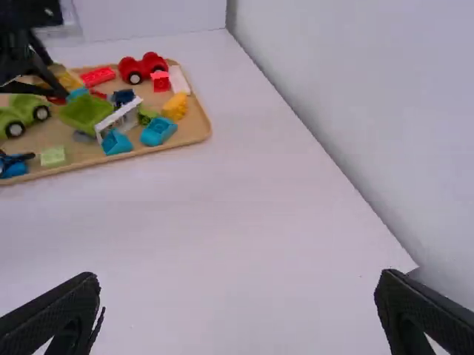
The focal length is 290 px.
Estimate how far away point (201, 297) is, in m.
0.344
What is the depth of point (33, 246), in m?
0.362
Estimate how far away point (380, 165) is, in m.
0.448
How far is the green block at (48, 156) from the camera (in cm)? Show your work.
Physical span ≈ 3.3 cm
Edges: (40, 158), (64, 154)
Span in pixels = √((64 − 40)² + (158 − 154)²) = 24 px
Distance from the camera = focal length × physical span / span in pixels = 290 × 3.3 / 24 = 39.9 cm
